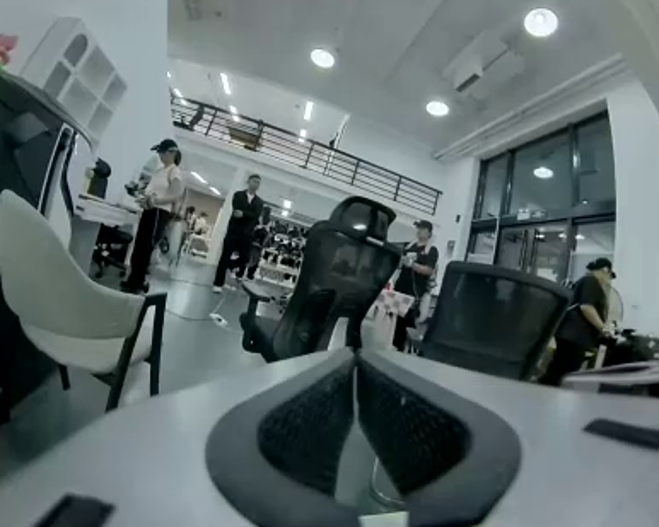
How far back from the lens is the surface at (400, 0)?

That's 317.2 centimetres.

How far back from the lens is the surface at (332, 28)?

That's 407.7 centimetres.

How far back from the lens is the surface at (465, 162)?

That's 568.3 centimetres.

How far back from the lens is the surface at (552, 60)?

That's 280.9 centimetres.

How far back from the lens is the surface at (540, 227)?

That's 386.2 centimetres.

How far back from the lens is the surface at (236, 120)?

That's 547.7 centimetres.

